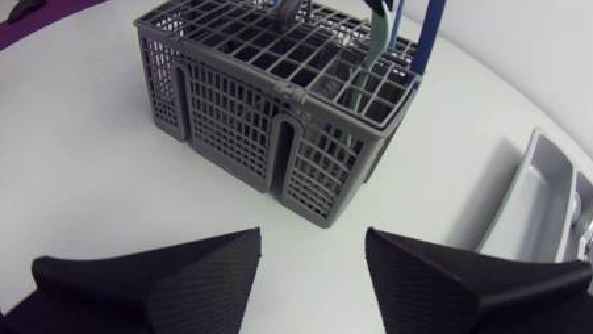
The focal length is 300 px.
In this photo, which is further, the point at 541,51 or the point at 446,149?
the point at 541,51

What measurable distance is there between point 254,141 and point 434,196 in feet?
0.649

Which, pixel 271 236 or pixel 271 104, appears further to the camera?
pixel 271 236

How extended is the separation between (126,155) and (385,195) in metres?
0.259

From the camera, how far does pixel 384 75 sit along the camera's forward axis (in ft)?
0.616

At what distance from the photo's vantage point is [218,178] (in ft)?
0.869

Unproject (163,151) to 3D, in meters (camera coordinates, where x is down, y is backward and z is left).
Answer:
(-0.014, -0.273, 0.130)

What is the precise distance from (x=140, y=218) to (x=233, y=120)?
11.6 cm

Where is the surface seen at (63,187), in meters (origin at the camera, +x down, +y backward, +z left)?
(0.022, -0.225, 0.227)

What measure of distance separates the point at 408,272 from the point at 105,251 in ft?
0.748

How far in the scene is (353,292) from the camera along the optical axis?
0.216m

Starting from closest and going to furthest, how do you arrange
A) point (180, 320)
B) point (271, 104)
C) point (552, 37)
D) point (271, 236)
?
point (180, 320)
point (271, 104)
point (271, 236)
point (552, 37)

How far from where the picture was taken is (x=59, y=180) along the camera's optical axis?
22.8 centimetres

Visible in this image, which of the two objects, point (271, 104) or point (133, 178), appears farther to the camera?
point (133, 178)

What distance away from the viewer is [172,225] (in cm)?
22.8

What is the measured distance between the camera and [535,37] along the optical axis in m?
0.445

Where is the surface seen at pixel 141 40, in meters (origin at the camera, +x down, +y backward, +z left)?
(-0.104, -0.209, 0.131)

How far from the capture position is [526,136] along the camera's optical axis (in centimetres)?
40.9

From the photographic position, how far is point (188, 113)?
255 millimetres

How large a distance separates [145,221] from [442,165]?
318mm

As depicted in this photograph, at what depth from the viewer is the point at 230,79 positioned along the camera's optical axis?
0.184m

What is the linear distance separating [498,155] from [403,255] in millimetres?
378

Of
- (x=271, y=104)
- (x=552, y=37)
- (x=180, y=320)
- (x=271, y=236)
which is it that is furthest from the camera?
(x=552, y=37)
